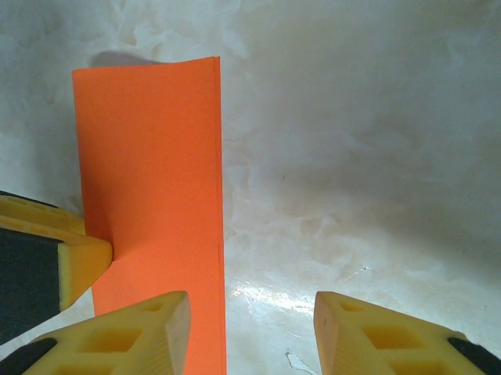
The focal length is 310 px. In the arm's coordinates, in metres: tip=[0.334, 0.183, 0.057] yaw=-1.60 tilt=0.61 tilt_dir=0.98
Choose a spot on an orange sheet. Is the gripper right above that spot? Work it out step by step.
Orange sheet: at (149, 120)
Where the gripper would land: (307, 259)
Gap right in the picture ≈ -0.084 m
Gap up in the picture ≈ 0.063 m
Picture right, in the arm's axes = (cos(yaw), sin(yaw)) = (cos(-1.60), sin(-1.60)) = (-0.029, -1.000)
Picture up, in the arm's axes = (-sin(yaw), cos(yaw)) = (1.000, -0.029)
Move = gap right × picture right + gap up × picture up = -0.084 × (-0.029, -1.000) + 0.063 × (1.000, -0.029) = (0.065, 0.082) m
New position = tip + move = (0.334, 0.183) + (0.065, 0.082) = (0.399, 0.265) m
Distance to move = √(0.065² + 0.082²) = 0.105 m
Lined up (within 0.02 m)? 0.105 ≥ 0.02, so no
